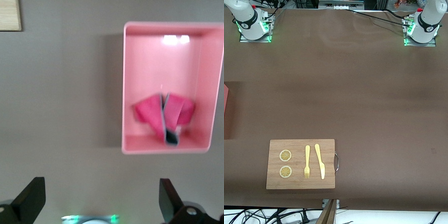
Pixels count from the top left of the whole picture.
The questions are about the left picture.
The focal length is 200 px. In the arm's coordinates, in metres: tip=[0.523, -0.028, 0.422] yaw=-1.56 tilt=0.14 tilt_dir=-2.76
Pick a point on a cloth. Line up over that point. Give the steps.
Cloth: at (165, 115)
Spot straight below the gripper: (104, 97)
Gap right in the image ≈ 0.172 m
Gap up in the image ≈ -0.049 m
Image right, in the arm's axes = (cos(yaw), sin(yaw)) = (cos(-1.56), sin(-1.56)) = (0.011, -1.000)
Image up, in the arm's axes = (-sin(yaw), cos(yaw)) = (1.000, 0.011)
Move = gap right × image right + gap up × image up = 0.172 × (0.011, -1.000) + (-0.049) × (1.000, 0.011) = (-0.047, -0.173) m
Target = tip + move = (0.523, -0.028) + (-0.047, -0.173) = (0.476, -0.201) m
Distance to move = √((-0.047)² + (-0.173)²) = 0.179 m
Lined up already (within 0.02 m)? 0.179 ≥ 0.02, so no
